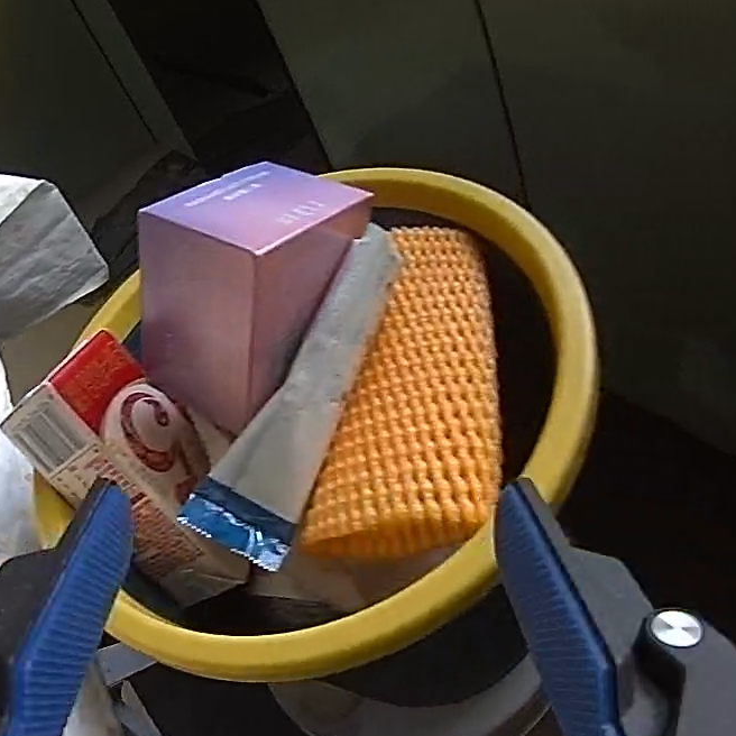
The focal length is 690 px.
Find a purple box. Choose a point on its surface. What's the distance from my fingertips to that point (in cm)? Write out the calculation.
Where the fingertips would meet: at (317, 511), depth ≈ 12.9 cm
Purple box: at (240, 257), depth ≈ 22.2 cm
Forward = object depth − fingertip depth = 22.2 − 12.9 = 9.3 cm
Right of the fingertips ≈ -2.4 cm
Down from the fingertips ≈ -5.7 cm
Straight-line distance = √(forward² + right² + down²) = √(9.3² + (-2.4)² + (-5.7)²) = 11.2 cm
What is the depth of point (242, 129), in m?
1.253
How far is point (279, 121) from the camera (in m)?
1.101
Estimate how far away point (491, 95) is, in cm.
63.4
